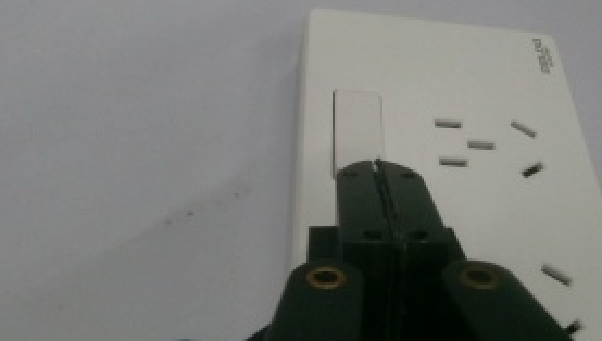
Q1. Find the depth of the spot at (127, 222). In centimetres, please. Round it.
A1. It's roughly 14 centimetres from the lens.

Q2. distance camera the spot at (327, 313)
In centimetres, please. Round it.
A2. 6 centimetres.

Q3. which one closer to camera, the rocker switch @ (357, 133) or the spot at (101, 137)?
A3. The rocker switch @ (357, 133) sits closer.

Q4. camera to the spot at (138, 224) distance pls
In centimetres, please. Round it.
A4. 14 centimetres or so.

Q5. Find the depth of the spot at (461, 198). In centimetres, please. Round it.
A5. 12 centimetres, roughly.

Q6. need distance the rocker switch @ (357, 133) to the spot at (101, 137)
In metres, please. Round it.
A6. 0.08 metres

